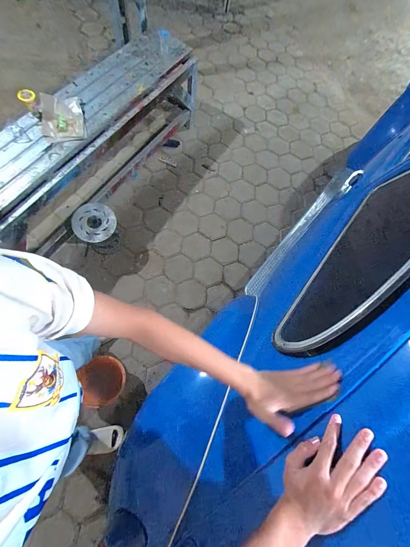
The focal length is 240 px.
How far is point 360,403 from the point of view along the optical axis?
0.372m

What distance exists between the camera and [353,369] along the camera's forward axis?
1.301 feet

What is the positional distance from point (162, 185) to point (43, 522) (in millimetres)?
2072

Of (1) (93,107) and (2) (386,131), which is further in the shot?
(2) (386,131)

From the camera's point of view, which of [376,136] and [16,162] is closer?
[16,162]

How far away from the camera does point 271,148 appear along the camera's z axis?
2.070m

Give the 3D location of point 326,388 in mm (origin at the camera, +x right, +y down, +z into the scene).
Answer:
(210, 199, 409)

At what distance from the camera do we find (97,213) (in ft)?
4.675

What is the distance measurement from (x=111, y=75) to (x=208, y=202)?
996 mm

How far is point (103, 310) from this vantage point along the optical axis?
1.261 feet

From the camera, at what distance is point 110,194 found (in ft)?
5.621

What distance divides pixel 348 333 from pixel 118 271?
146.2cm

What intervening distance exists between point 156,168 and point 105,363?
143.2 cm

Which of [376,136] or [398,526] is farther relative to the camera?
[376,136]

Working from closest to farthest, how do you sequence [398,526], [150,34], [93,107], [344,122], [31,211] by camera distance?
[398,526]
[31,211]
[93,107]
[150,34]
[344,122]

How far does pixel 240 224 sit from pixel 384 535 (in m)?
1.610

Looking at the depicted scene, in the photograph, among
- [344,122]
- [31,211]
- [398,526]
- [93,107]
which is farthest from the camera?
[344,122]

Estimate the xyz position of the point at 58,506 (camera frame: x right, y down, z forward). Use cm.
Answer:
(-75.0, 119.2, 121.8)

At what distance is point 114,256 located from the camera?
5.332ft

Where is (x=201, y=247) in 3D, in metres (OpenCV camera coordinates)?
(-0.023, -0.189, 1.699)

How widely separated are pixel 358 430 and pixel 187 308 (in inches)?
49.37

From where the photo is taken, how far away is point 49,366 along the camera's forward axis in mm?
265

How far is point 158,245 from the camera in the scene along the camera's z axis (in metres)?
1.689
